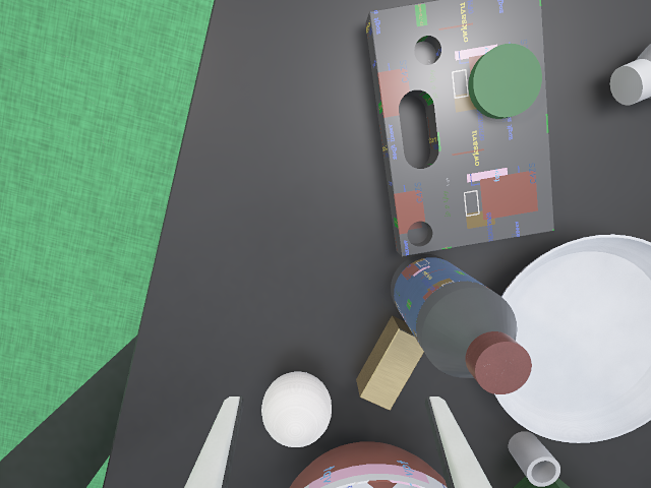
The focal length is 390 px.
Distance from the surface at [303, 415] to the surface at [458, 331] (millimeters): 147
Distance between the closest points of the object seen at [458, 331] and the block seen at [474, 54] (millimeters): 7
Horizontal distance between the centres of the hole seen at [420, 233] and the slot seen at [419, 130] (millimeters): 81
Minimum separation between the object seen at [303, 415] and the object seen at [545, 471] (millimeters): 182
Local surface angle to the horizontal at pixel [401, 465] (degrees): 84
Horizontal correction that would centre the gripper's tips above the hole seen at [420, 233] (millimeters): 85
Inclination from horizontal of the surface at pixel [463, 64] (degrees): 0
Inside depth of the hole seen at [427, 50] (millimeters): 13
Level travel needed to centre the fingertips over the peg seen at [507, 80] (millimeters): 201
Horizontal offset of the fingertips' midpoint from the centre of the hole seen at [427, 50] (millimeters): 188
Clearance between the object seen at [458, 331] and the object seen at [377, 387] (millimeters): 5
